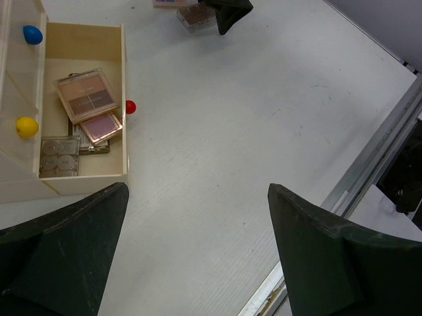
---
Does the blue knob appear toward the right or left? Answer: left
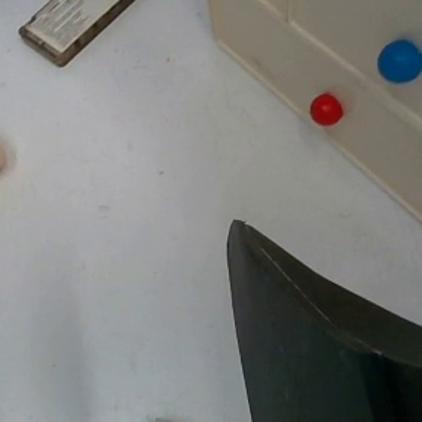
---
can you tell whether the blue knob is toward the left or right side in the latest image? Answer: right
